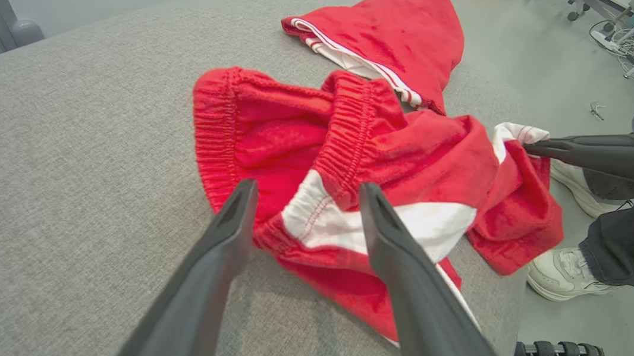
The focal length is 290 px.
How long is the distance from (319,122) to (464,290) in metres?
0.157

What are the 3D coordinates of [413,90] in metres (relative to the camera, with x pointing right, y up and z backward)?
(0.086, 0.080, -0.266)

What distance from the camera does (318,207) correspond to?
120 millimetres

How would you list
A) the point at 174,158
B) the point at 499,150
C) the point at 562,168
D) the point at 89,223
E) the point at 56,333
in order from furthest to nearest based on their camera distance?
the point at 562,168 > the point at 499,150 > the point at 174,158 > the point at 89,223 > the point at 56,333

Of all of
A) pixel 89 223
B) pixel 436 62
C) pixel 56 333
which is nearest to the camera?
pixel 56 333

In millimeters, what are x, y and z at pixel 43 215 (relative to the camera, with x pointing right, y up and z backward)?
(-144, -20, -138)

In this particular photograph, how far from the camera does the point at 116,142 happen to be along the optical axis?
17.6cm

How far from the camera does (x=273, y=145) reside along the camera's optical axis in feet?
0.426

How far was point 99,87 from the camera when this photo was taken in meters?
0.202

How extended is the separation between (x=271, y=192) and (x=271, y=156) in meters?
0.017

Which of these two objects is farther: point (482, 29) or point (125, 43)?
point (482, 29)

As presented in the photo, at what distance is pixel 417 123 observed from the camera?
0.497 feet

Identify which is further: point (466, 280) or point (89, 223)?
point (466, 280)

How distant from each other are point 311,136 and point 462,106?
0.881 feet

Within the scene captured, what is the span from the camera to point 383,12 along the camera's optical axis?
327 mm

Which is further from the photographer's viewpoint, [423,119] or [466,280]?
[466,280]

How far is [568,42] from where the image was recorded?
1.779 m

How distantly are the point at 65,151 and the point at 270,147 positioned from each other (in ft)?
0.447

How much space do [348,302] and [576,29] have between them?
2.670 meters

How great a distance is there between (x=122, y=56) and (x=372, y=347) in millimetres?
287

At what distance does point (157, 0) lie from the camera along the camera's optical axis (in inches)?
22.10

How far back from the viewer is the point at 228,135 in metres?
0.127

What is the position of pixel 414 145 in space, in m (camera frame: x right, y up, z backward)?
(0.046, 0.015, -0.141)
